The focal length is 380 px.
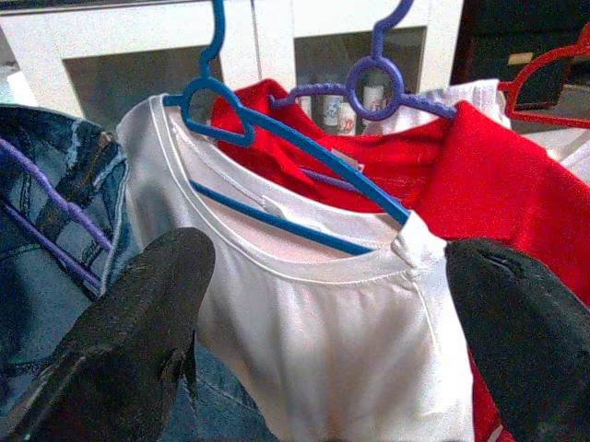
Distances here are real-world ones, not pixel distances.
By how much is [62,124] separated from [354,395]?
25.7cm

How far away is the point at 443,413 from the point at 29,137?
0.30m

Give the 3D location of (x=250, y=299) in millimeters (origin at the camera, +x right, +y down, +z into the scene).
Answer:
(-37, 62, 292)

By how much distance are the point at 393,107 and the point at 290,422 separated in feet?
0.93

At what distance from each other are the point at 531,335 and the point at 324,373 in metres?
0.23

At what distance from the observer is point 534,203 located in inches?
8.41

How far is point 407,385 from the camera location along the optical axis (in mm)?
230

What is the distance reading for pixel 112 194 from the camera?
220 millimetres

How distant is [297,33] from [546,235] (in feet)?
1.61

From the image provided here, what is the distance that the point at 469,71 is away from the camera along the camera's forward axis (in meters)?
0.75

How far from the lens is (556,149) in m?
0.28

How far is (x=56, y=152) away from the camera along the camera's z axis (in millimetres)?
222

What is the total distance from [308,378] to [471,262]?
0.771 feet

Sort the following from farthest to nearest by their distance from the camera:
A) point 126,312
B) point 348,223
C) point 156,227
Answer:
point 156,227 > point 348,223 > point 126,312

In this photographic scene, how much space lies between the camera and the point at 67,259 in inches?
8.81

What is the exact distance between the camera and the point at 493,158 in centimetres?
21.4

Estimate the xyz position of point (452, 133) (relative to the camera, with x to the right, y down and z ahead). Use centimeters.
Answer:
(9.3, -5.2, 22.5)

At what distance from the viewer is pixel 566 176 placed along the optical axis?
0.20 m

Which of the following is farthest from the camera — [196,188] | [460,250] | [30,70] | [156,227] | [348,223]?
[30,70]

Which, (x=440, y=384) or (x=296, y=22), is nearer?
(x=440, y=384)

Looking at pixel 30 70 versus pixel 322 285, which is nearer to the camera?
pixel 322 285

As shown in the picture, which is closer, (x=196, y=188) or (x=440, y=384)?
(x=440, y=384)

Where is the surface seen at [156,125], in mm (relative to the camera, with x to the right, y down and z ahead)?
(-101, -67, 267)
